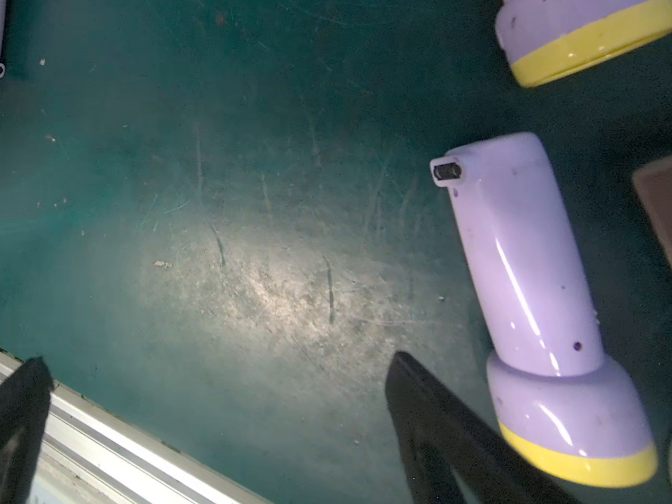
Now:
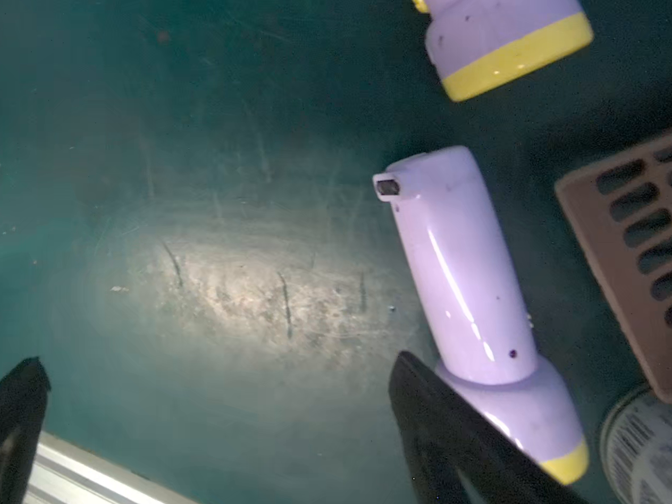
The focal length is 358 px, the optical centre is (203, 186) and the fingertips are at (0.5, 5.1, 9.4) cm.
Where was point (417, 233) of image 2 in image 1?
[476, 219]
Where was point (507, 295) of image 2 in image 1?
[574, 286]
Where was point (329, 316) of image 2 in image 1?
[373, 303]
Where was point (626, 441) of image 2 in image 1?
out of view
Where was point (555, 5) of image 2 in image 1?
out of view
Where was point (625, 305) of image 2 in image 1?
out of view
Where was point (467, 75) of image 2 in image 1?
[540, 58]
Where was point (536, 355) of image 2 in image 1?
[602, 351]
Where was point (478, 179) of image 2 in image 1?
[546, 166]
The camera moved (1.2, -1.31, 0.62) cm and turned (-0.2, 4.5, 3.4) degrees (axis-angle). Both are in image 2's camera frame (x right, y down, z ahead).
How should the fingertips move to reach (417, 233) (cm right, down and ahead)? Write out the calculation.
Same point in image 1: (476, 219)
Lens distortion: small
Without the rotation = (476, 219) rotated by (0.2, -4.5, -3.4) degrees = (435, 201)
Parallax in y = 201 - 233 = -32 px
Pixels from centre = 201 - 186 = 15 px
Depth = (focal length * move down - pixels from centre * move ahead) / parallax = (358 * (-1.31) - 15 * 0.62) / (-32) = (-468.98 - 9.3) / (-32) = -478.28 / (-32) = 14.9 cm
Right of the camera = (x - centre x) * depth / focal length = (417 - 203) * 14.9 / 358 = 8.9 cm
Down from the camera = (y - centre y) * depth / focal length = (233 - 186) * 14.9 / 358 = 2.0 cm
Offset = (right, down, depth) - fingertips = (8.9, 2.0, 14.9) - (0.5, 5.1, 9.4) = (8.4, -3.1, 5.5) cm
Between the fingers? no
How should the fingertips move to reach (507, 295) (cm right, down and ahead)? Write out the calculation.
Same point in image 1: (574, 286)
Lens distortion: small
Without the rotation = (574, 286) rotated by (0.2, -4.5, -3.4) degrees = (524, 258)
Parallax in y = 258 - 295 = -37 px
Pixels from centre = 258 - 186 = 72 px
Depth = (focal length * move down - pixels from centre * move ahead) / parallax = (358 * (-1.31) - 72 * 0.62) / (-37) = (-468.98 - 44.64) / (-37) = -513.62 / (-37) = 13.9 cm
Right of the camera: about 11.8 cm
Down from the camera: about 4.0 cm
Offset = (right, down, depth) - fingertips = (11.8, 4.0, 13.9) - (0.5, 5.1, 9.4) = (11.3, -1.1, 4.5) cm
Between the fingers? no
